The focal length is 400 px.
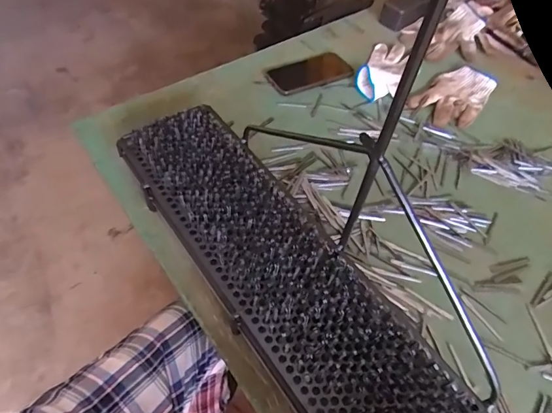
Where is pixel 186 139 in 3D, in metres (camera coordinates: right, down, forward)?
(-0.122, -0.091, 0.537)

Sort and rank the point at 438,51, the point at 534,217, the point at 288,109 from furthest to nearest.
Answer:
the point at 438,51 → the point at 288,109 → the point at 534,217

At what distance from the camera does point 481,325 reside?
0.491m

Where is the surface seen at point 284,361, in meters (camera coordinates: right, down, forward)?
(0.008, 0.152, 0.390)

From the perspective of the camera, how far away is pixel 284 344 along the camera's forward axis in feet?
1.302

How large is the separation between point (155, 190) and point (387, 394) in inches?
13.89

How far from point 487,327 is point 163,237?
16.90 inches

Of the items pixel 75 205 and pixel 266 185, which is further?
pixel 75 205

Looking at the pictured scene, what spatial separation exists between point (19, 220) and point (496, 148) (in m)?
1.349

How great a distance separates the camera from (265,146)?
2.117ft

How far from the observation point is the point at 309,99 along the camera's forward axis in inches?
28.80

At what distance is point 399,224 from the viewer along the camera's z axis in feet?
1.864

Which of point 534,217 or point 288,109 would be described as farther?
point 288,109

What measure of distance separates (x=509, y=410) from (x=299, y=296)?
27.0 centimetres

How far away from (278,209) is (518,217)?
0.385m

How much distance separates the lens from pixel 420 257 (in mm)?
541

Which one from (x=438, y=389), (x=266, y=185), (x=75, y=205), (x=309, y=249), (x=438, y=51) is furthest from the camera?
(x=75, y=205)

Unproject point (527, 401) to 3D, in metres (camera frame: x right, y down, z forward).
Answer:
(0.283, 0.220, 0.447)

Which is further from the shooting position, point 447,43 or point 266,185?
point 447,43

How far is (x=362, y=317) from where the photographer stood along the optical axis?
0.406 metres

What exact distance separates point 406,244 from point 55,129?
1.512m

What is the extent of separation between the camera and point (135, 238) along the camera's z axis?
47.79 inches

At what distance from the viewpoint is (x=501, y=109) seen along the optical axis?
31.08 inches
